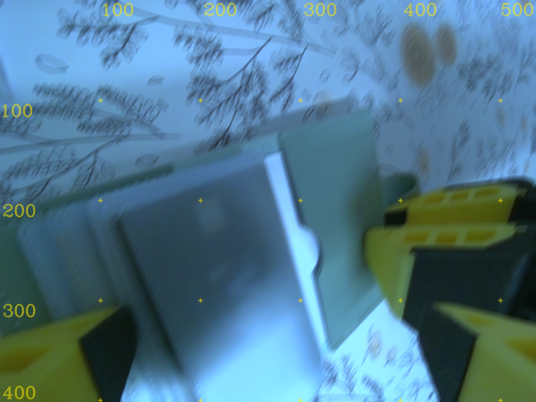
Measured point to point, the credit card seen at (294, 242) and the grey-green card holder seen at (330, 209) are 24 millimetres apart.
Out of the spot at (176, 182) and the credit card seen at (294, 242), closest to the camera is the spot at (176, 182).
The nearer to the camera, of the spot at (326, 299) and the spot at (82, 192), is the spot at (82, 192).
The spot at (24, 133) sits 88 millimetres from the camera.
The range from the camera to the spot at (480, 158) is 262 millimetres.
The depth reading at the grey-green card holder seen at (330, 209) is 148 millimetres.
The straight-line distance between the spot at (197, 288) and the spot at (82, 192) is 45 millimetres.
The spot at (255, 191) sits 115 millimetres from the camera.
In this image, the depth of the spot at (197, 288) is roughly 98 millimetres.
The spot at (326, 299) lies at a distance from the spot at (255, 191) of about 67 millimetres.
